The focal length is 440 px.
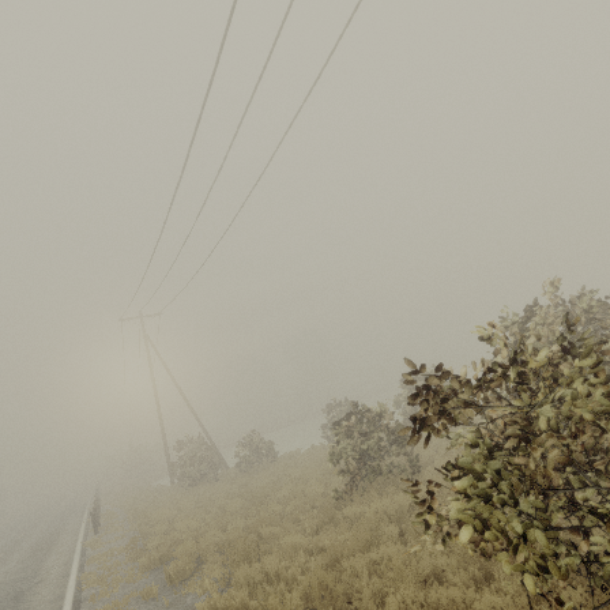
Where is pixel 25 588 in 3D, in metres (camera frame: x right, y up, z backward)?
(-8.32, -8.60, -12.71)

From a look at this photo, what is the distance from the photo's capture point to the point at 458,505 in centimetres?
359

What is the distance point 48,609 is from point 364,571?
8.49 m

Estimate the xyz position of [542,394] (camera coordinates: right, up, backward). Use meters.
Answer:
(2.43, -0.96, -4.39)

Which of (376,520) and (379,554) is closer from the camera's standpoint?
(379,554)

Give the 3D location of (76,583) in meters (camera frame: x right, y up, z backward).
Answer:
(-6.34, -7.88, -11.87)

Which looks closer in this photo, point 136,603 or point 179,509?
point 136,603

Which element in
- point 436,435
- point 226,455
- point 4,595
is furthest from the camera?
point 226,455

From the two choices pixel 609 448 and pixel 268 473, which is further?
pixel 268 473

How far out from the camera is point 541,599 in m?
4.62

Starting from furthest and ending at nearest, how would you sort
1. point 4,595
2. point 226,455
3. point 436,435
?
1. point 226,455
2. point 4,595
3. point 436,435

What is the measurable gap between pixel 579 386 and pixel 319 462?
1565 centimetres

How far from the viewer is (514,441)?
3963 millimetres

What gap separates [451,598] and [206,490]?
57.8 feet

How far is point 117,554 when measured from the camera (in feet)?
46.6

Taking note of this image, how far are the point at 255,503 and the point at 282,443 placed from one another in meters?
27.6

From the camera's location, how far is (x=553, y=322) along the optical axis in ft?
28.0

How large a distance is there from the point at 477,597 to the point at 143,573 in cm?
961

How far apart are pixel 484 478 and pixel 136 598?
9441mm

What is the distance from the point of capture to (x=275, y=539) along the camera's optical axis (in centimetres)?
1016

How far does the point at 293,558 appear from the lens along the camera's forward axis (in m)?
8.20
